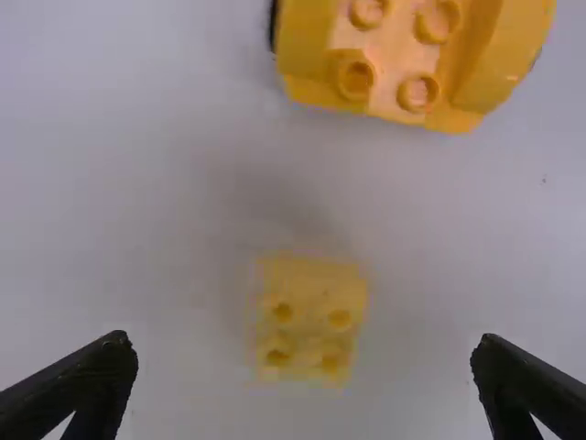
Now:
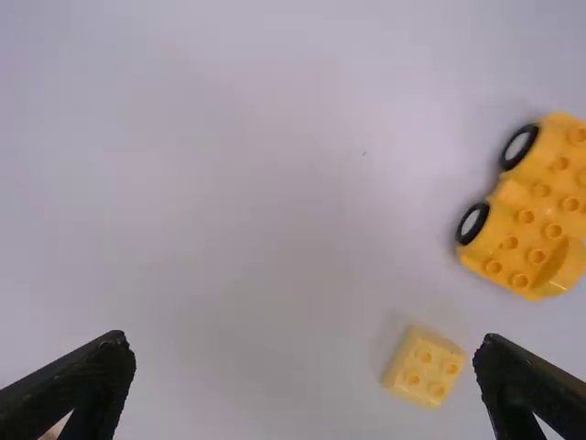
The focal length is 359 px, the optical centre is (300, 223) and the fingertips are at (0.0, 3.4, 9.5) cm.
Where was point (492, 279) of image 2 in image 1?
[361, 107]
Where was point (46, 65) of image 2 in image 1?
out of view
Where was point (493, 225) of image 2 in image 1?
out of view
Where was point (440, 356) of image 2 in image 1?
[308, 302]
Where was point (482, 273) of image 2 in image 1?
[337, 103]
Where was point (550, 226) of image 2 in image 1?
out of view
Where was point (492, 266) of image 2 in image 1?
[348, 77]
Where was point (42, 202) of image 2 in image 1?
out of view
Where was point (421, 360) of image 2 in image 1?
[275, 319]
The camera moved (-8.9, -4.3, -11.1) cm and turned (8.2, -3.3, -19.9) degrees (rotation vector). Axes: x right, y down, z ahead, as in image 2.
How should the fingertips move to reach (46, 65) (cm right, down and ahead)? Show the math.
In image 1: out of view, so can't triangulate
Depth ≈ 24.2 cm
Right of the camera ≈ -17.4 cm
Down from the camera ≈ -10.8 cm
Offset = (right, down, depth) - fingertips = (-17.4, -10.8, 24.2) - (0.0, 3.4, 9.5) = (-17.4, -14.2, 14.7) cm
If I closed now, would that point be between the fingertips? no
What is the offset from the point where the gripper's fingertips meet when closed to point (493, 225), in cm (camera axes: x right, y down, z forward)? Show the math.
In image 1: out of view, so can't triangulate
Depth ≈ 19.4 cm
Right of the camera = (x - centre x) × depth / focal length = (493 - 300) × 19.4 / 359 = 10.4 cm
Down from the camera = (y - centre y) × depth / focal length = (225 - 223) × 19.4 / 359 = 0.1 cm
Offset = (right, down, depth) - fingertips = (10.4, 0.1, 19.4) - (0.0, 3.4, 9.5) = (10.4, -3.3, 9.9) cm
If I closed now, would that point be between the fingertips? no
